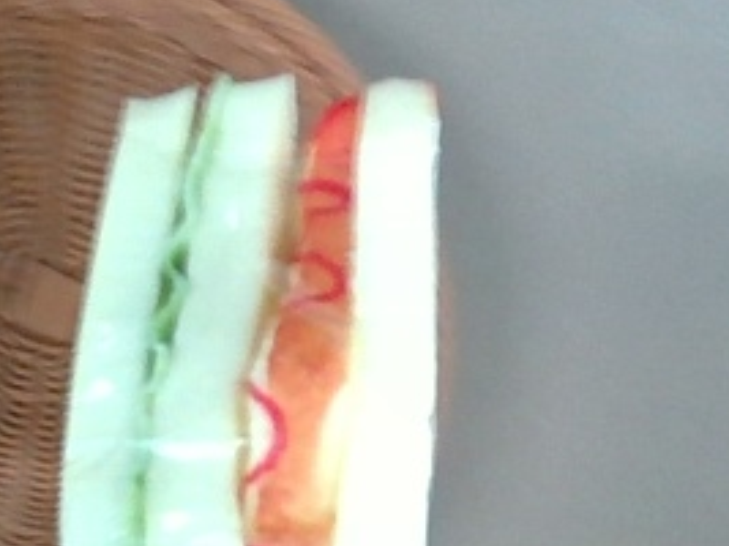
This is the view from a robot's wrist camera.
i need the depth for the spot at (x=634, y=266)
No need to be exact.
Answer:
17 in
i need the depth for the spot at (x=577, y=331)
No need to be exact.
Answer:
17 in
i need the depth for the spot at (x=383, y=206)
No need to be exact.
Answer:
5 in
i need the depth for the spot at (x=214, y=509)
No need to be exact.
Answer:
4 in
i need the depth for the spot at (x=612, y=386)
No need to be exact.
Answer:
17 in
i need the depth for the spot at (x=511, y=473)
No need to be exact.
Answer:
18 in
